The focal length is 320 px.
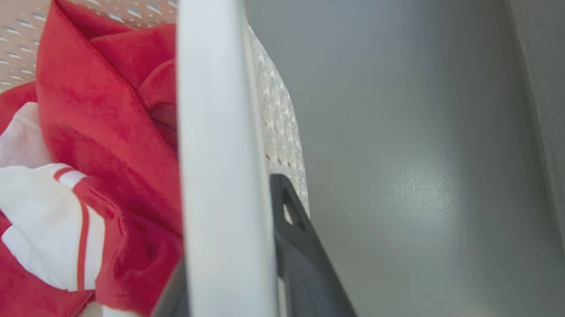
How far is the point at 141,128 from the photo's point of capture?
134 millimetres

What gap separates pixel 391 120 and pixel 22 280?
241mm

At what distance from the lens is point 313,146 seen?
20.0cm

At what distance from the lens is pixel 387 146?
0.192 m

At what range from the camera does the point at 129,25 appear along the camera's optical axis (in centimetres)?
15.2

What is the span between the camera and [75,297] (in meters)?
0.173

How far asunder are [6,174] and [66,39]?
0.073m

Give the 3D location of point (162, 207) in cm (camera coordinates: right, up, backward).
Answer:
(-5.3, -2.2, -13.8)

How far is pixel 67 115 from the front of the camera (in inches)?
5.31

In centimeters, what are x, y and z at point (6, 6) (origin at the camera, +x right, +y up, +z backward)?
(-12.0, 6.7, -12.3)

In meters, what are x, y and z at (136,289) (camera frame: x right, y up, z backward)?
(-0.060, -0.054, -0.125)

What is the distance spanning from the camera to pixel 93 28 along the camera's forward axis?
0.455 ft

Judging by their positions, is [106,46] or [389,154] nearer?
[106,46]

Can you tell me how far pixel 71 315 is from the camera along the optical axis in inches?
6.89

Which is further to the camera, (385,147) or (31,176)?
(385,147)

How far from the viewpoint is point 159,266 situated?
5.30 inches

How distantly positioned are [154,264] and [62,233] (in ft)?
0.152

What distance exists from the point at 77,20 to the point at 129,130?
58 mm

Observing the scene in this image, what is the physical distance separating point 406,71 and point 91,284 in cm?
20.1
